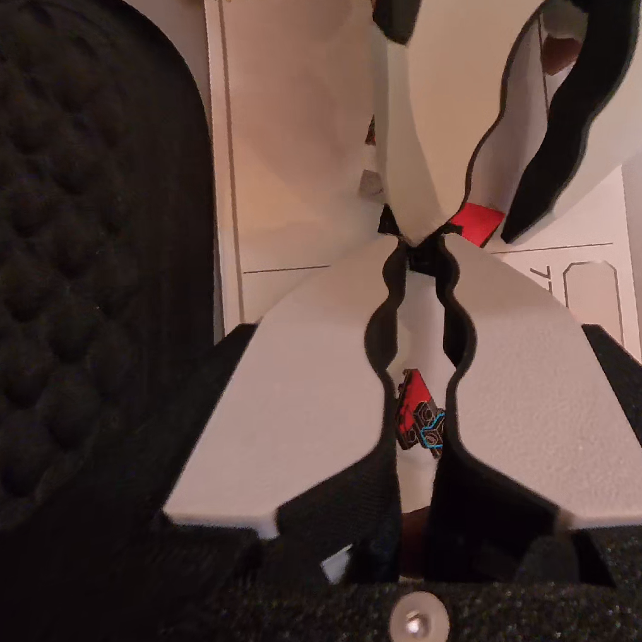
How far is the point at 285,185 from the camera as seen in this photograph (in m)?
0.159

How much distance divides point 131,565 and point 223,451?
1.6cm

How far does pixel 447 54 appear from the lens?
86 mm

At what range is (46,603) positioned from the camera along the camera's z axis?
0.066m

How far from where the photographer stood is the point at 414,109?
0.093 m

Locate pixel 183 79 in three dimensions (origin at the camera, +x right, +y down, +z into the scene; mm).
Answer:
(-38, -73, 156)

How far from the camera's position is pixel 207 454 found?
0.078 metres

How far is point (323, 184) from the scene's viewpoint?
15.8 centimetres

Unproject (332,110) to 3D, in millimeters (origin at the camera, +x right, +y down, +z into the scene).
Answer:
(5, -67, 156)

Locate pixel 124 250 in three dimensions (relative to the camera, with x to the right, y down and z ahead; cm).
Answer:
(-5.0, -2.1, 15.0)

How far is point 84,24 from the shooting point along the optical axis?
0.150 metres

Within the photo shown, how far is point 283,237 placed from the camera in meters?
0.160

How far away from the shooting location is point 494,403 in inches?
2.99
